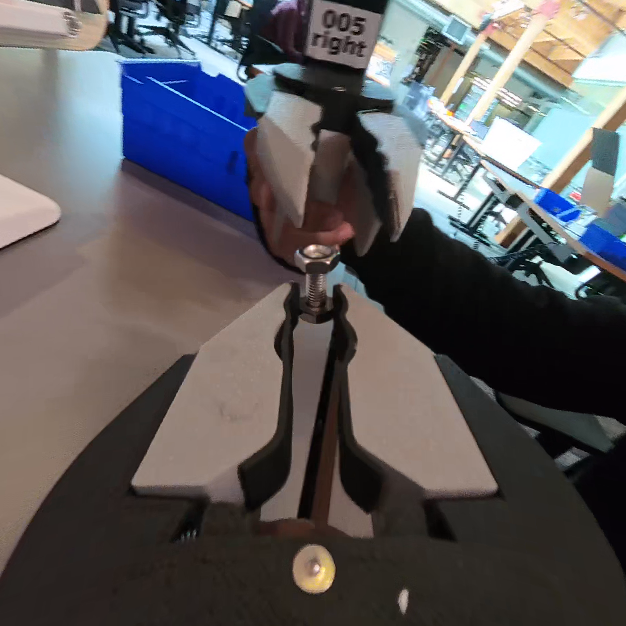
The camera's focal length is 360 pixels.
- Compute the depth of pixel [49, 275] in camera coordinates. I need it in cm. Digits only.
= 27.4
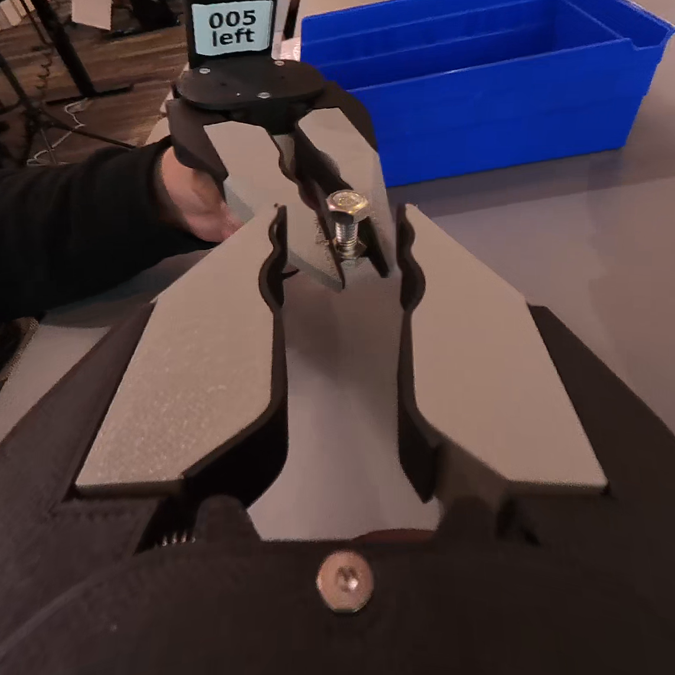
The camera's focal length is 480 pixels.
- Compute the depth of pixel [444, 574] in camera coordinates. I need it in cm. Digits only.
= 5.5
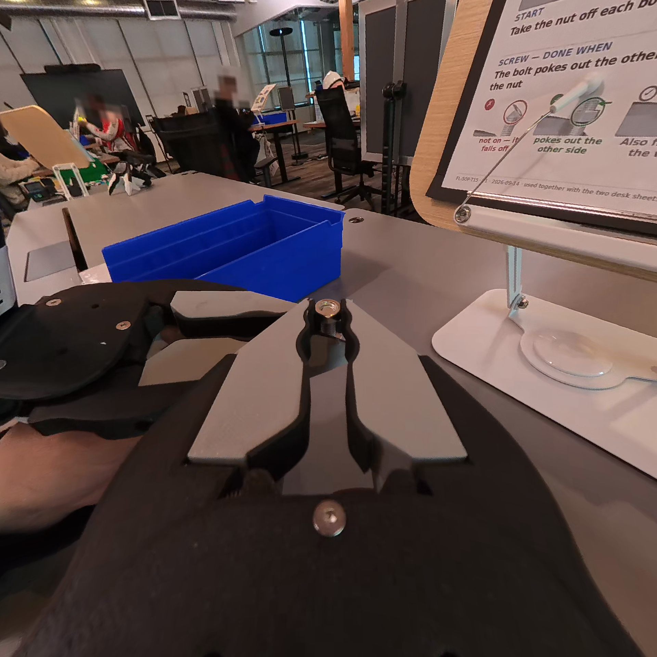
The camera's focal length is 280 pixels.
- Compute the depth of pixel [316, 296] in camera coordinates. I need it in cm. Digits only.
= 42.2
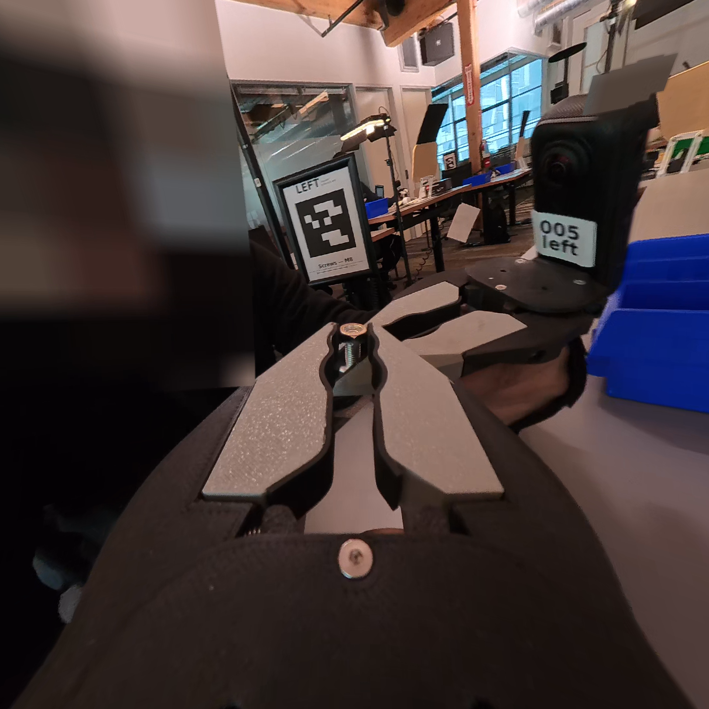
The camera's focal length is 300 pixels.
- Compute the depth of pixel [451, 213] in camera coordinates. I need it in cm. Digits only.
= 421.1
